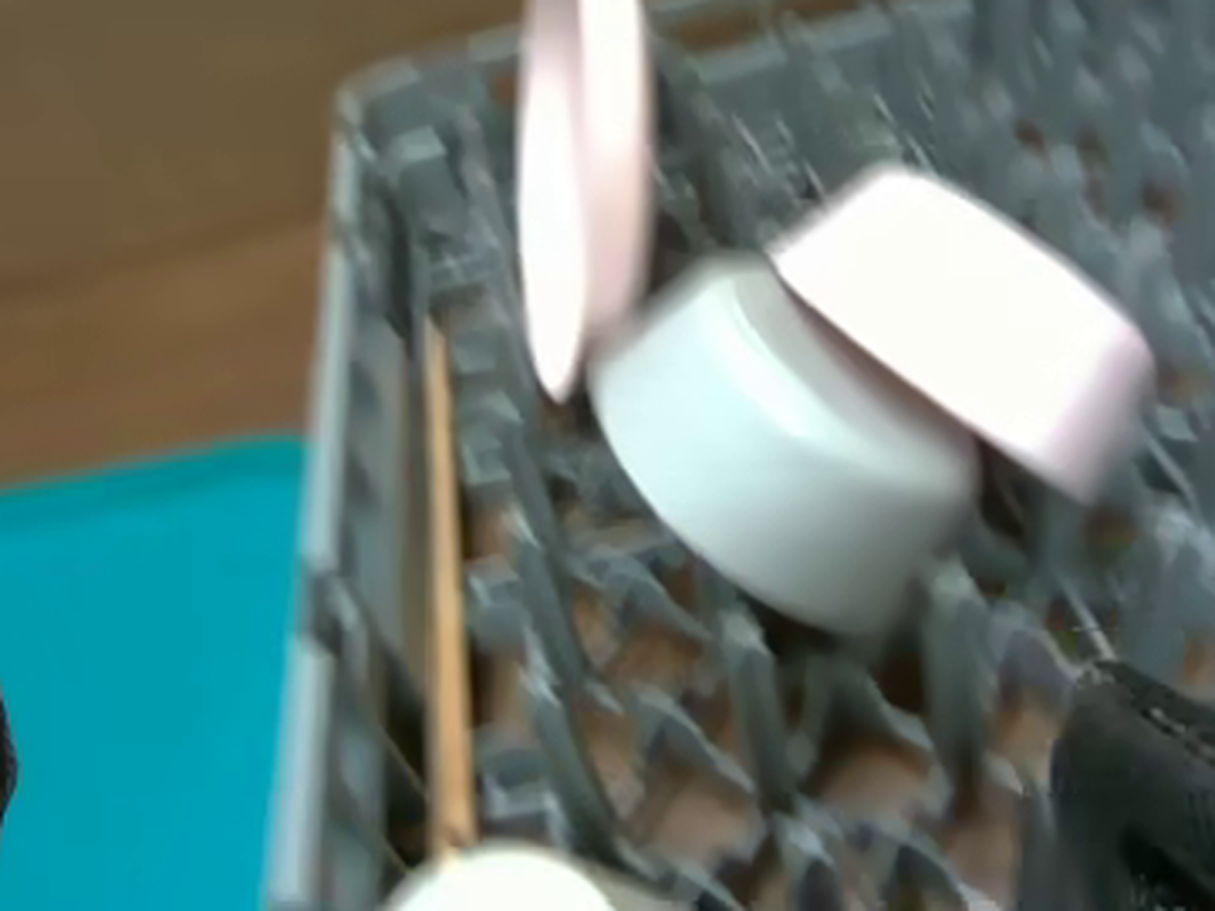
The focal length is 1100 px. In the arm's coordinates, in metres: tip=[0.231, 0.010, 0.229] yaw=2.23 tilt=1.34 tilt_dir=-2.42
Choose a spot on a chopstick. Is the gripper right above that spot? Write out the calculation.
Chopstick: at (443, 595)
Going straight down, the gripper lands: below the picture
Error right in the picture ≈ -0.088 m
Error up in the picture ≈ 0.192 m
Picture right, in the arm's axes = (cos(yaw), sin(yaw)) = (cos(2.23), sin(2.23)) = (-0.612, 0.790)
Picture up, in the arm's axes = (-sin(yaw), cos(yaw)) = (-0.790, -0.612)
Move = error right · picture right + error up · picture up = -0.088 · (-0.612, 0.790) + 0.192 · (-0.790, -0.612) = (-0.098, -0.187) m
Goal = tip + move = (0.231, 0.010) + (-0.098, -0.187) = (0.133, -0.177) m
Length of the move = √((-0.098)² + (-0.187)²) = 0.211 m
Lined up (within 0.02 m)? 0.211 ≥ 0.02, so no
